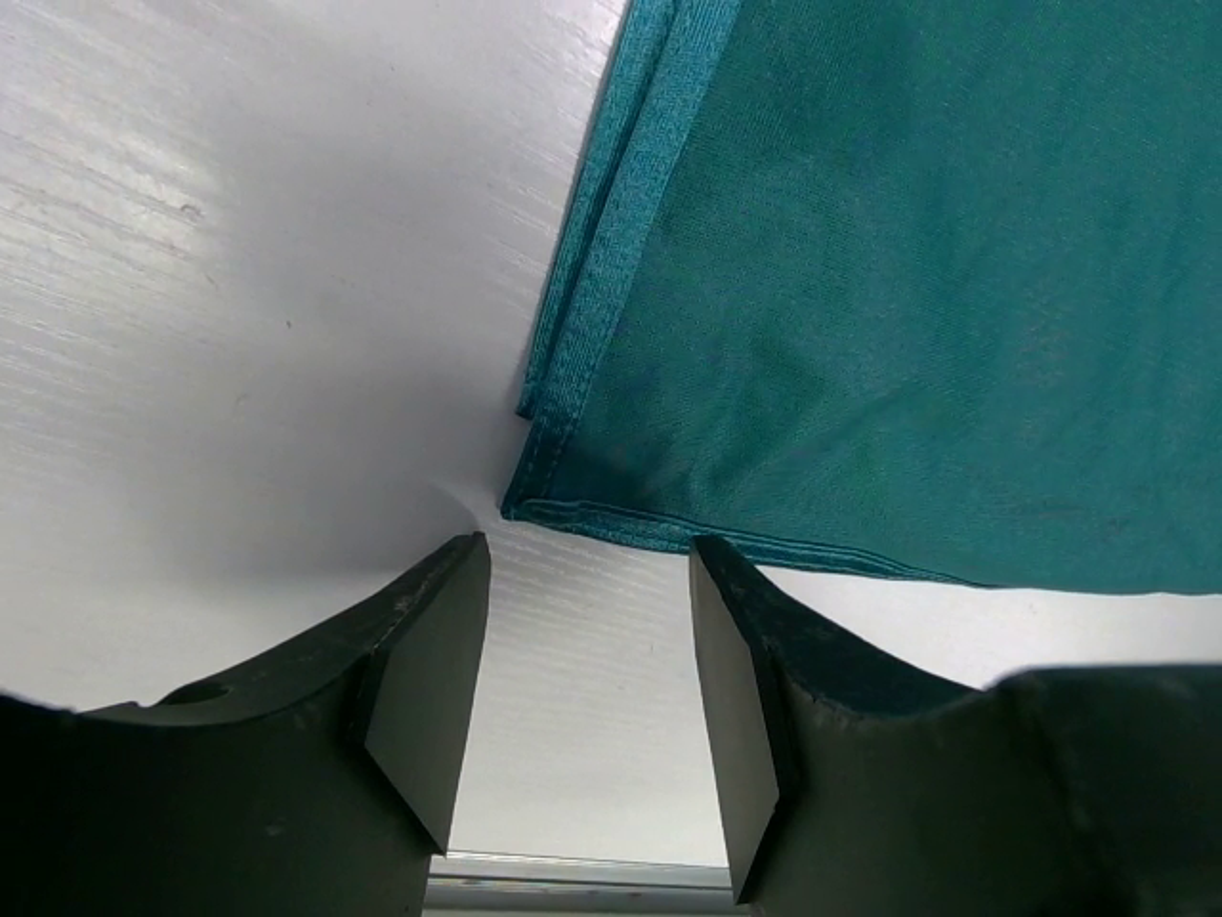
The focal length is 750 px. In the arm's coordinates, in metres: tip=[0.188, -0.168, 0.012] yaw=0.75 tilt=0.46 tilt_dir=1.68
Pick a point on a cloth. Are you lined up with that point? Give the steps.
Cloth: at (881, 319)
Where the gripper would land: (578, 531)
Offset right in the image ≈ 0.065 m
Offset up in the image ≈ 0.039 m
Image right, in the arm's axes = (cos(yaw), sin(yaw)) = (cos(0.75), sin(0.75)) = (0.732, 0.682)
Image up, in the arm's axes = (-sin(yaw), cos(yaw)) = (-0.682, 0.732)
Move = offset right * image right + offset up * image up = 0.065 * (0.732, 0.682) + 0.039 * (-0.682, 0.732) = (0.021, 0.073) m
New position = tip + move = (0.188, -0.168) + (0.021, 0.073) = (0.209, -0.095) m
Distance to move = sqrt(0.021^2 + 0.073^2) = 0.076 m
Lined up (within 0.02 m)? 0.076 >= 0.02, so no
